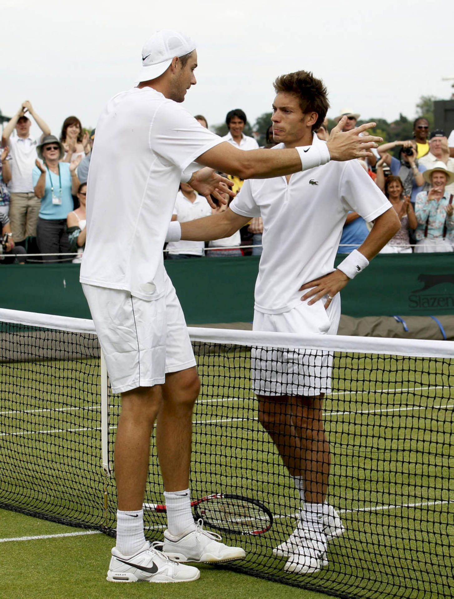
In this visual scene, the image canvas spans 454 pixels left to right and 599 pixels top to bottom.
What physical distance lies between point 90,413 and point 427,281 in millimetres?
6387

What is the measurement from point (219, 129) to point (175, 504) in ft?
141

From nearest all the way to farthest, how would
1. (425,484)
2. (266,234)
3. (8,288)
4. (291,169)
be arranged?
(291,169), (266,234), (425,484), (8,288)

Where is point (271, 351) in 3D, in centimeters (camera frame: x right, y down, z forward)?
(24, 28, 481)

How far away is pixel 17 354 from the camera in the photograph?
10836 millimetres

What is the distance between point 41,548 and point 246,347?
727cm

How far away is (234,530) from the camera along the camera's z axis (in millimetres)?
4867

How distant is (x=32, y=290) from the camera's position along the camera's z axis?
40.4 ft

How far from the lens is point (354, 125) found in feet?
49.9

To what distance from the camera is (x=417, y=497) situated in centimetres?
560

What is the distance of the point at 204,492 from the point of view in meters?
5.93

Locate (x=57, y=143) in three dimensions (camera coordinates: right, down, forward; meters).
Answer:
(-2.40, -2.20, 12.78)

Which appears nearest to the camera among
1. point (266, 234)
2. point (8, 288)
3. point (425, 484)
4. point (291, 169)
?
point (291, 169)

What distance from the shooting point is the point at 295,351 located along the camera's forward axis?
4703 mm

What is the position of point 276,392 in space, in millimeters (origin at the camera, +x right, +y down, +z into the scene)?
(266, 495, 4820)

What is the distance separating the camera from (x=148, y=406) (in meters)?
4.30

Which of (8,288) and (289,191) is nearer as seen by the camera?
(289,191)

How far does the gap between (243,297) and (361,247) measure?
7974 millimetres

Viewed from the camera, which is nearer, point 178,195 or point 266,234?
point 266,234

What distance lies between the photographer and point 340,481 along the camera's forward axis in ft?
20.6

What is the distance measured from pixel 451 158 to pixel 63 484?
1015cm

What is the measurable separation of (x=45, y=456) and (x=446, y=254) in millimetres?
8006

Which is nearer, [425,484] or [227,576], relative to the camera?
[227,576]
